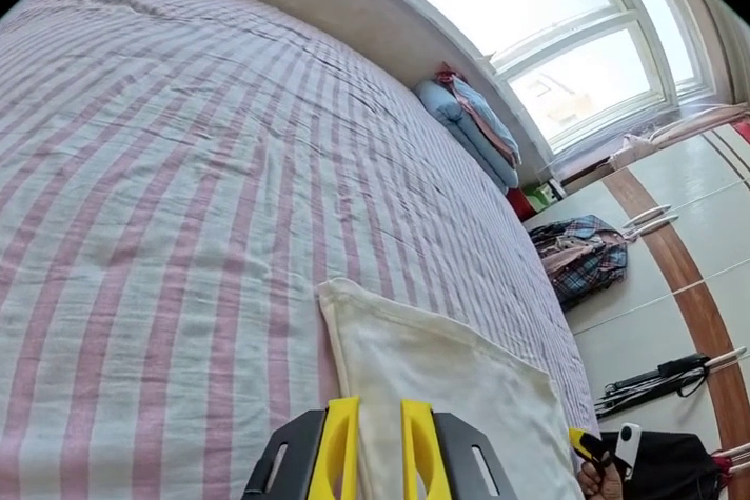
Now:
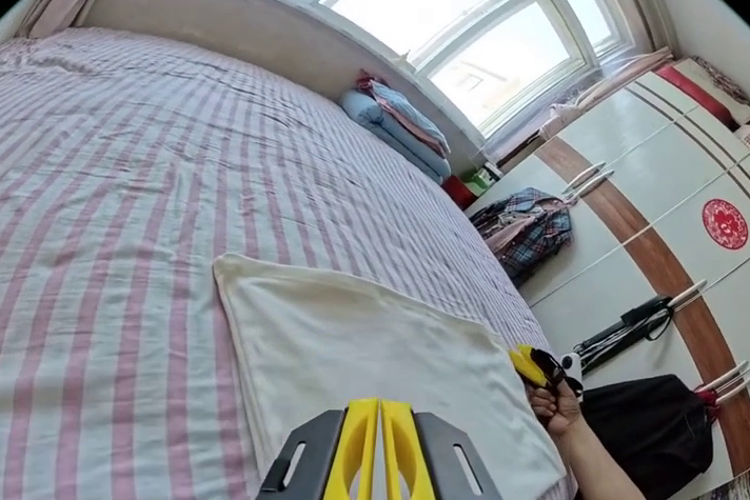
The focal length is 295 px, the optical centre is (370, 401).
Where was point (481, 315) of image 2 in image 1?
[541, 355]
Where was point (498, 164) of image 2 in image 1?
[562, 183]
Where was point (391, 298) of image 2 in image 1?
[483, 347]
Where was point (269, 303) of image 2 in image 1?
[381, 354]
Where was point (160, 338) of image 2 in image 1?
[258, 395]
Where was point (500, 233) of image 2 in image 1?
[556, 255]
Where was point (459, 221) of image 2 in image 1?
[523, 241]
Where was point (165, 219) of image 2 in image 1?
[256, 215]
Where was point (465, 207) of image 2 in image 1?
[524, 222]
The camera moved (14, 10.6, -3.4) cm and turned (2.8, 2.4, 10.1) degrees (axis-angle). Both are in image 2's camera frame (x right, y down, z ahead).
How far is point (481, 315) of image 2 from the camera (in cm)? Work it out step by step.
Match in image 1: (541, 355)
Lens distortion: too large to triangulate
Estimated depth ≈ 110.5 cm
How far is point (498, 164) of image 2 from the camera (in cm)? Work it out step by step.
Match in image 1: (562, 183)
Lens distortion: too large to triangulate
Estimated depth ≈ 310.8 cm
